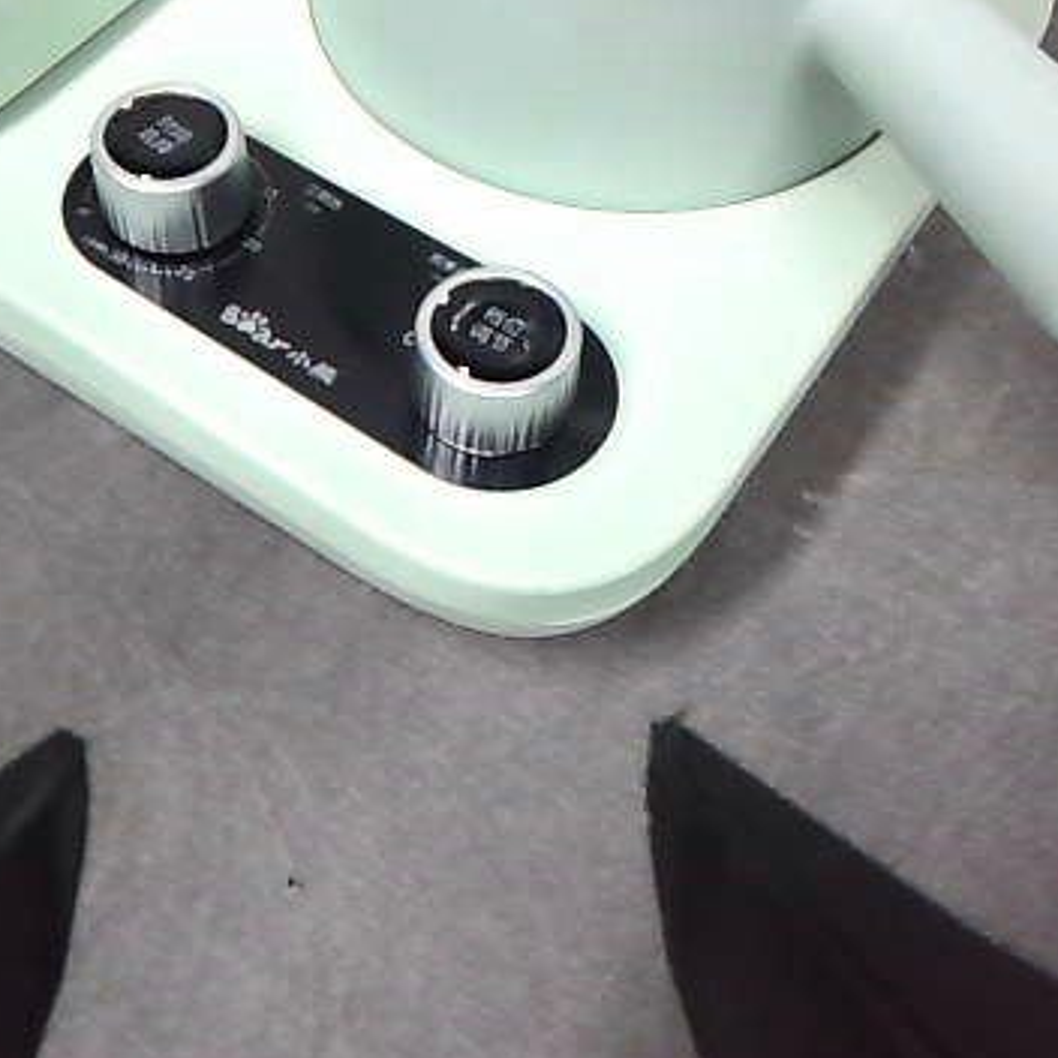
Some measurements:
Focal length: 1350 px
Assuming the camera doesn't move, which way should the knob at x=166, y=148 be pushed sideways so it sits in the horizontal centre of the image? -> Right
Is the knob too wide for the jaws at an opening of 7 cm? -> No
